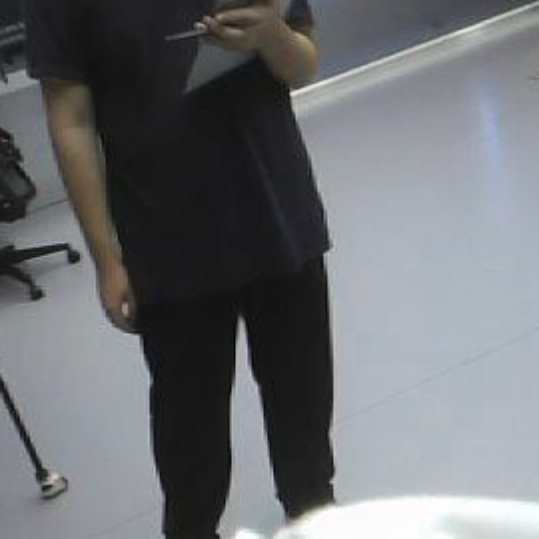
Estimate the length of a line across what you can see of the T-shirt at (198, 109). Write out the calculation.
Actual span: about 30.3 cm
Endpoints: (108, 152), (271, 75)
Span in the image = sqrt((271 - 108)^2 + (152 - 75)^2) = 180 px
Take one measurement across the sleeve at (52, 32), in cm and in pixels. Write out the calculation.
Actual span: about 8.9 cm
Endpoints: (27, 34), (81, 31)
Span in the image = sqrt((81 - 27)^2 + (34 - 31)^2) = 54 px
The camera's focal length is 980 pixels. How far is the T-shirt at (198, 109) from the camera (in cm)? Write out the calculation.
Distance = focal length * actual span / span in the image = 980 * 30.3 / 180 = 165.0 cm
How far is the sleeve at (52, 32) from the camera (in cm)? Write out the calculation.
Distance = focal length * actual span / span in the image = 980 * 8.9 / 54 = 161.5 cm
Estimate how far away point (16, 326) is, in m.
4.044
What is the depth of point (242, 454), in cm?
268.9
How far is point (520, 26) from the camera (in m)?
6.082
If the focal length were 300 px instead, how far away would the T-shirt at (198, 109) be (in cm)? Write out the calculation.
Distance = focal length * actual span / span in the image = 300 * 30.3 / 180 = 50.5 cm
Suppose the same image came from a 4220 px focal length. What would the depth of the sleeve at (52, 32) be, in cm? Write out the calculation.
Distance = focal length * actual span / span in the image = 4220 * 8.9 / 54 = 695.5 cm
